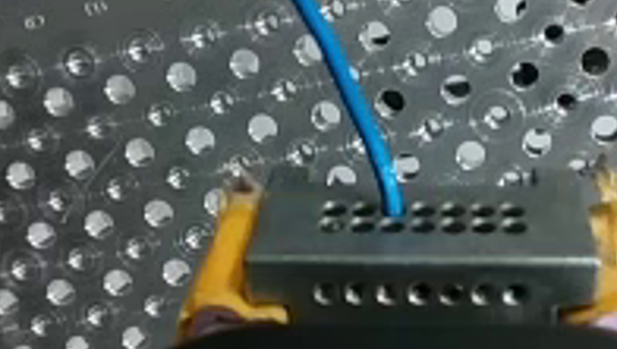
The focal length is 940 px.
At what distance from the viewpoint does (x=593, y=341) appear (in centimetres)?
8.5

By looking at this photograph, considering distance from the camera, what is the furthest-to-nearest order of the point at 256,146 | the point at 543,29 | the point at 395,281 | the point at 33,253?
the point at 33,253, the point at 256,146, the point at 543,29, the point at 395,281

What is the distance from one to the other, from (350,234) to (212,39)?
177mm

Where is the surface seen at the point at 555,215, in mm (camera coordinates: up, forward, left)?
(-5, 119, -32)

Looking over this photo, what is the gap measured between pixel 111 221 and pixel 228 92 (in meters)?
0.059

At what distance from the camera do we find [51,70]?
0.982 feet

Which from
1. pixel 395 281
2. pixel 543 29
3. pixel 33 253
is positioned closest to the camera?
pixel 395 281

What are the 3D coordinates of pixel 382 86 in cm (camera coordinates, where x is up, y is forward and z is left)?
(2.6, 27.8, -2.2)

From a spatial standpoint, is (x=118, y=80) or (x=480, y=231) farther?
(x=118, y=80)

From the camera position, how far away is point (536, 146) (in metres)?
0.276

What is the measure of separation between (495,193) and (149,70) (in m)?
0.186

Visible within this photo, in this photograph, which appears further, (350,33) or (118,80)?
(118,80)

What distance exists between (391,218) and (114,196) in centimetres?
19.8

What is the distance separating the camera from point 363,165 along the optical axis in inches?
11.26

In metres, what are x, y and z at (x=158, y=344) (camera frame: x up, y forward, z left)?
(-0.056, 0.318, 0.049)

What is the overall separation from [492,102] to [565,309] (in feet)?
0.532

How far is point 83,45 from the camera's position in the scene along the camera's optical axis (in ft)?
0.967

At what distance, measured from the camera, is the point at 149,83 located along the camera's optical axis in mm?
293

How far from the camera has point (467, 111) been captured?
0.274 meters

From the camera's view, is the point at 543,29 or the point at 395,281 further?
the point at 543,29

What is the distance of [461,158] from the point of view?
278 mm

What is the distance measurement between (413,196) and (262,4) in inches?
6.46

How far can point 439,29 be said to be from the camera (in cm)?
26.9
